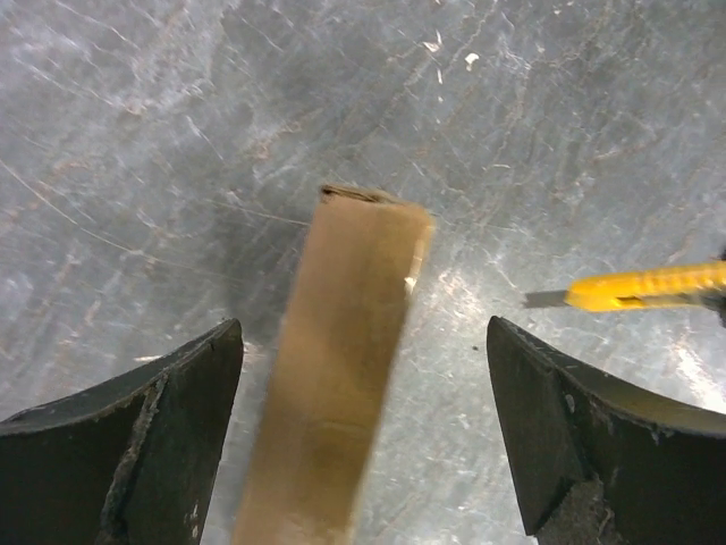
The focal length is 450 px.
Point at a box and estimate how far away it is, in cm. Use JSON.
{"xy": [340, 375], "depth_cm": 12.2}
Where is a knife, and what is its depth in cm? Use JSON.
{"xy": [647, 286], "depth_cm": 14.6}
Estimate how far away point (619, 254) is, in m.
0.290
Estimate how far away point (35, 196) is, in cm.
22.4
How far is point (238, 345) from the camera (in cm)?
14.5
